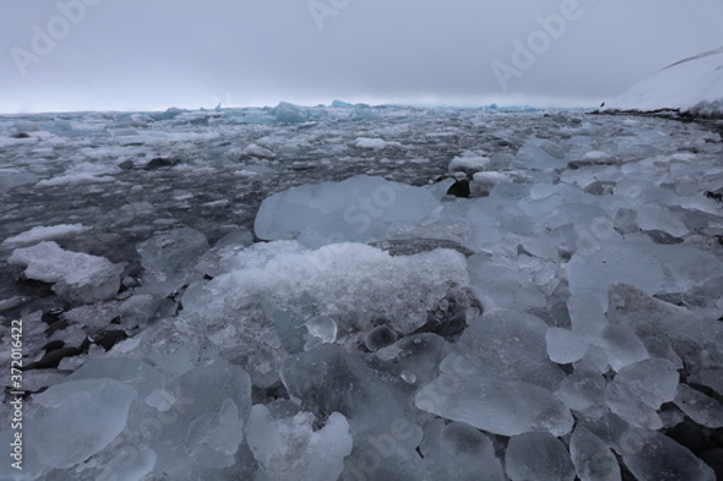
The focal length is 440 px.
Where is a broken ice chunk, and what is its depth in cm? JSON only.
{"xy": [341, 210], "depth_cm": 192.2}
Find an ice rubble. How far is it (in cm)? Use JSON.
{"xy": [70, 272], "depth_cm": 154.5}
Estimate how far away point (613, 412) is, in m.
0.979
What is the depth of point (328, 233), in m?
1.806
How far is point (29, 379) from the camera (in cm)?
110.8
